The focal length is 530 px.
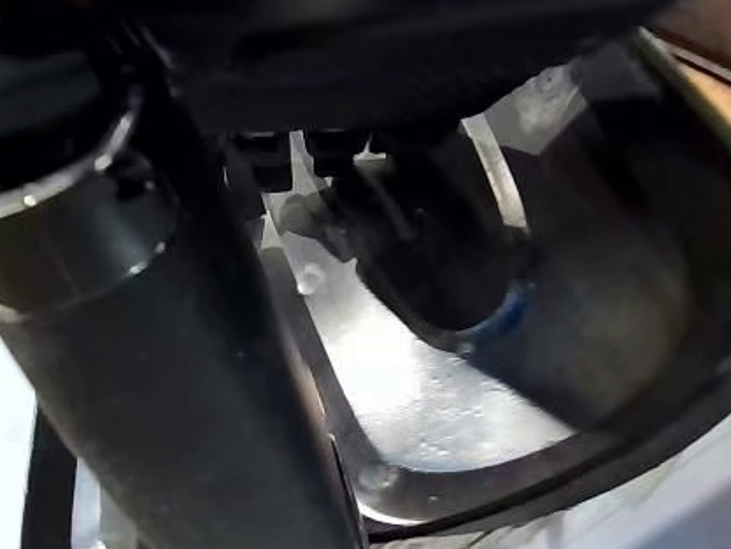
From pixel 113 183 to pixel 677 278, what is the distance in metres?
0.108

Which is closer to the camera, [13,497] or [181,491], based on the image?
[181,491]

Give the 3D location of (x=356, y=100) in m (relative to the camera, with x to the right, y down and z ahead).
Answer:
(-0.001, -0.020, 0.063)

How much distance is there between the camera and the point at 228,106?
0.061 meters

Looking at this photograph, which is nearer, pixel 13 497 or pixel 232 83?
pixel 232 83

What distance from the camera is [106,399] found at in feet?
0.194

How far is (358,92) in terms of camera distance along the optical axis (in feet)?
0.205

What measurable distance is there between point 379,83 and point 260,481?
0.181 feet

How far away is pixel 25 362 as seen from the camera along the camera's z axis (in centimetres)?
5.6

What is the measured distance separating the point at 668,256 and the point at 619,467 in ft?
0.140

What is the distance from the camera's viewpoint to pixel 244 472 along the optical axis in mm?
72

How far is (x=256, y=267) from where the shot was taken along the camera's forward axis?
6.7 cm

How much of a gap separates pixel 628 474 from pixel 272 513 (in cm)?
7.5

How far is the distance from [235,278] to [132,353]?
15 millimetres

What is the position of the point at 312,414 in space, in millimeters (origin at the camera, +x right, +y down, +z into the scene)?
(-8, 21, 80)

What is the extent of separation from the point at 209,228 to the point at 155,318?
0.012 meters

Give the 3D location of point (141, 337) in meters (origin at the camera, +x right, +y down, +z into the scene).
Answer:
(-0.025, 0.007, 0.056)

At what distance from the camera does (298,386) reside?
76 mm

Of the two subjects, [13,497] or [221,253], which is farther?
[13,497]

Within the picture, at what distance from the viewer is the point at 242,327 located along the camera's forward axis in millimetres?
64

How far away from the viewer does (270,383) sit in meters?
0.069
